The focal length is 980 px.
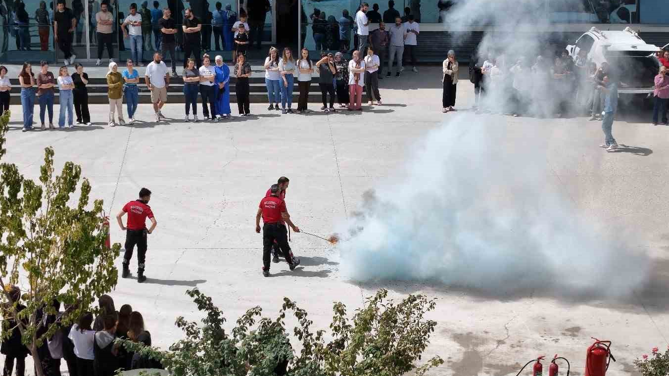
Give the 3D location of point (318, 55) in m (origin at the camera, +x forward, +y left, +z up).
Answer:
(26.74, 0.44, 3.62)

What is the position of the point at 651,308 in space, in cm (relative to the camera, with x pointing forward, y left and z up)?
(1312, -426, -162)

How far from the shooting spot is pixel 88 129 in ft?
71.8

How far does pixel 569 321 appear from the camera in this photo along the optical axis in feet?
41.9

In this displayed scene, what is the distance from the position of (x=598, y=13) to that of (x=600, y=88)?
382 inches

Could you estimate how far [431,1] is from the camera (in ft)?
94.7

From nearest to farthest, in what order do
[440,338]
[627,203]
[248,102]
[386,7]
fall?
1. [440,338]
2. [627,203]
3. [248,102]
4. [386,7]

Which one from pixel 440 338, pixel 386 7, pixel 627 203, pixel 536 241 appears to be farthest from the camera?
pixel 386 7

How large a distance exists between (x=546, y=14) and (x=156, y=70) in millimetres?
9919

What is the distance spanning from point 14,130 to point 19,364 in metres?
11.7

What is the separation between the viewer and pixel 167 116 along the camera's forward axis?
23.1 metres

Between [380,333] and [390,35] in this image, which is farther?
[390,35]

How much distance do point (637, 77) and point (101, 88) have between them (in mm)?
13154

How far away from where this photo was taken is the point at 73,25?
2662 cm

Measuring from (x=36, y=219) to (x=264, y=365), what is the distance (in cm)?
348

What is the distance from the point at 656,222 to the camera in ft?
53.8

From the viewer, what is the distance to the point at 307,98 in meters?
23.7

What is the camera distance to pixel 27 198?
385 inches

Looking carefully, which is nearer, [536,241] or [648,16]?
[536,241]

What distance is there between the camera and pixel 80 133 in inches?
846

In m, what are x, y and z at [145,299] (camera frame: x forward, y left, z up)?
(13.42, 2.57, -1.51)

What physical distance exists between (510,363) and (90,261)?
16.7 feet
